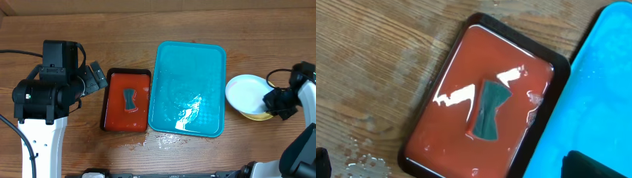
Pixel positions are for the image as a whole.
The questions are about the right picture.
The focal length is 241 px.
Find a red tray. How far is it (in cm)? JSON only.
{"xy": [446, 136], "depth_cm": 39.0}
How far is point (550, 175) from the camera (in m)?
0.404
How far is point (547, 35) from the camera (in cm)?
42.3
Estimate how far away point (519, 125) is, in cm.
40.0
